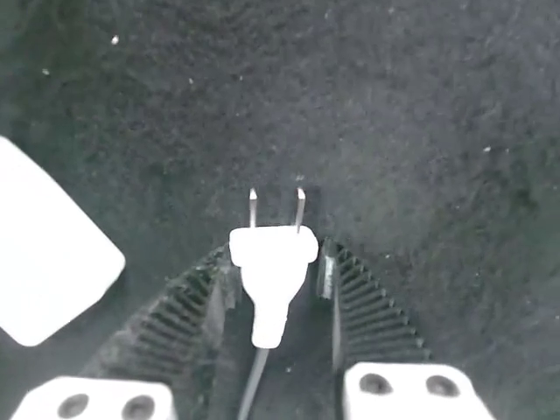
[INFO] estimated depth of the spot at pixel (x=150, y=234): 5 inches
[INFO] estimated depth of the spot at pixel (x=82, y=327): 5 inches
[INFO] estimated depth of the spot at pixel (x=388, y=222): 5 inches
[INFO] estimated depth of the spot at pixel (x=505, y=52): 4 inches
